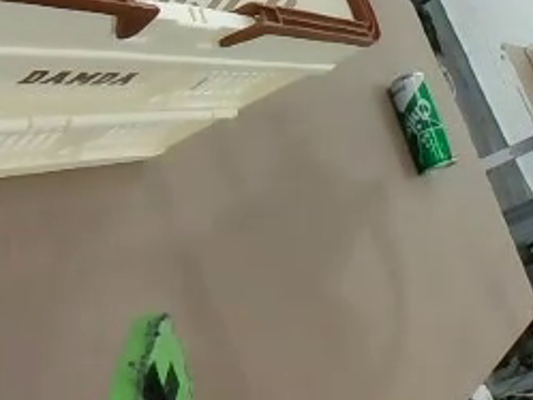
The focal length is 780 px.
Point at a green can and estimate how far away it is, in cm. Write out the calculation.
Pixel: (418, 114)
Edge pixels: (404, 74), (438, 167)
Apparent size = √((438 − 404)² + (167 − 74)²) = 99 px
Actual size ≈ 13.3 cm
Depth = focal length × actual size ÷ apparent size = 780 × 13.3 ÷ 99 = 104.8 cm
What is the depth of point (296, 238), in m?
0.70
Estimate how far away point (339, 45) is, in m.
0.47
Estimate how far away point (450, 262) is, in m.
0.98
